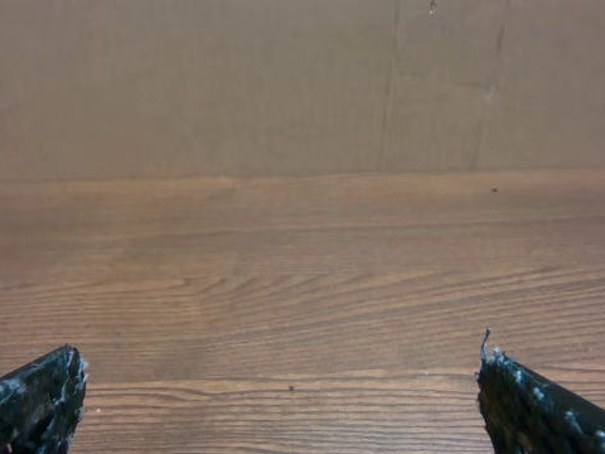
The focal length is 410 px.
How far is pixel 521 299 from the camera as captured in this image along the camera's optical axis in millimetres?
373

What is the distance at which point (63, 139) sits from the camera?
0.577 m

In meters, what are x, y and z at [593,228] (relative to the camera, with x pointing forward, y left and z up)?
(0.482, -0.337, -0.002)

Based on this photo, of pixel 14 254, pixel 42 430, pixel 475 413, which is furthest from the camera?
pixel 14 254

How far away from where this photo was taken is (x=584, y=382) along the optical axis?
295mm

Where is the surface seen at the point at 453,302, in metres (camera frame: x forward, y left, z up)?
(0.370, -0.134, -0.067)

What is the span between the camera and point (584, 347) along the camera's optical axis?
1.064 feet

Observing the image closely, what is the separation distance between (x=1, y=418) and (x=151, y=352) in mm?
267

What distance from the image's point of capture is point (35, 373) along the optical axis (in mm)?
76

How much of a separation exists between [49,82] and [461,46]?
558 mm

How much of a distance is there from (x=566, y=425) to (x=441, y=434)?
21.9 centimetres

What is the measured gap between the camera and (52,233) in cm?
46.9

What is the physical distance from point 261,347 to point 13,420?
0.855 ft

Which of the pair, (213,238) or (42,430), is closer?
(42,430)

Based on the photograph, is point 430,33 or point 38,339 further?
point 430,33

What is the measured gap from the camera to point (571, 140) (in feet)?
2.059

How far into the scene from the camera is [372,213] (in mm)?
512
